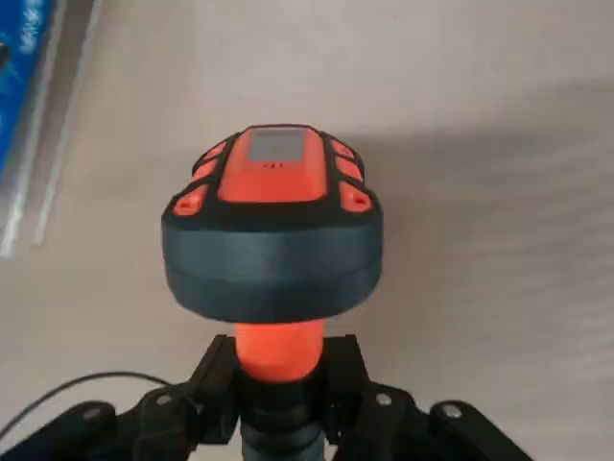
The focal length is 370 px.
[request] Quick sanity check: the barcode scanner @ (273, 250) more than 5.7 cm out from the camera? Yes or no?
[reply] Yes.
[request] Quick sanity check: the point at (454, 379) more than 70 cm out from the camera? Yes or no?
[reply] No.
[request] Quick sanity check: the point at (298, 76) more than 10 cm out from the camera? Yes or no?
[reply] Yes.
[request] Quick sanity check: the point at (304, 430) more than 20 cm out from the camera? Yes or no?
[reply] No.
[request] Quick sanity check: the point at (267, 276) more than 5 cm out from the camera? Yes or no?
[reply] Yes.
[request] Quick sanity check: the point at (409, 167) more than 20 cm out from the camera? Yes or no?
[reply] Yes.
